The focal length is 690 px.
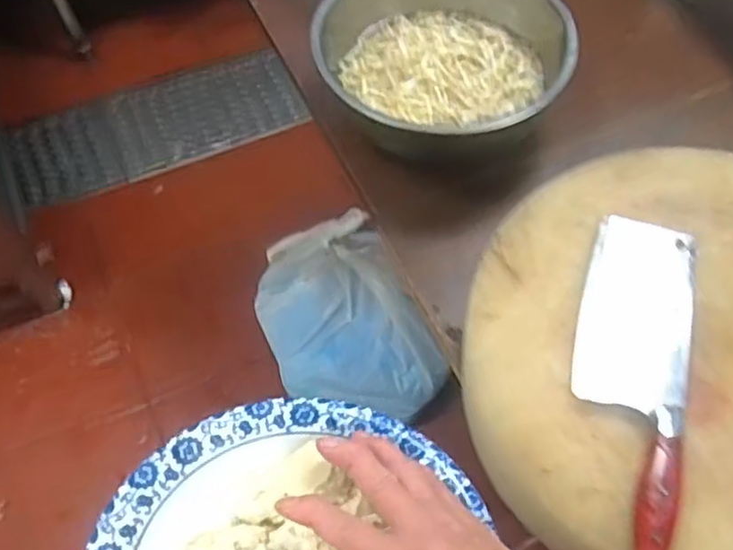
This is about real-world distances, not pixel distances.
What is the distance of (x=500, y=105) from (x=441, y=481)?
49.3 centimetres

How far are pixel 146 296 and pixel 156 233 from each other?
0.515ft

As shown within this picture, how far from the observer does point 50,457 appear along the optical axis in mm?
1362

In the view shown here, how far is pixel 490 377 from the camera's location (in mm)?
539

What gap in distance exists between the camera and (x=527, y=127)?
2.528ft

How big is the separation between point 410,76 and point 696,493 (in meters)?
0.53

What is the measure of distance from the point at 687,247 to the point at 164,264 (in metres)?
1.20

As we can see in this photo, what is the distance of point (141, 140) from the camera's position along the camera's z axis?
6.029 ft

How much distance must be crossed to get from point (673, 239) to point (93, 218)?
4.495 ft

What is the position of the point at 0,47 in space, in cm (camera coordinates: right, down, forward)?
(-89.2, -54.4, 195.4)

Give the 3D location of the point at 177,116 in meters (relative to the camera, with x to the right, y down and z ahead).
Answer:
(-0.453, -0.375, 1.862)

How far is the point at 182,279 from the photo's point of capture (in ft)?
5.05

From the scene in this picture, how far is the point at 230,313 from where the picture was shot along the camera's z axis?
1.48 metres

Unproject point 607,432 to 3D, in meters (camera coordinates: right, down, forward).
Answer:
(0.184, 0.120, 0.496)

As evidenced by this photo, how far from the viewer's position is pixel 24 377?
145.6 centimetres

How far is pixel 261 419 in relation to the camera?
1.342 ft

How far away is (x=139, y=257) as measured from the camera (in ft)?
5.20
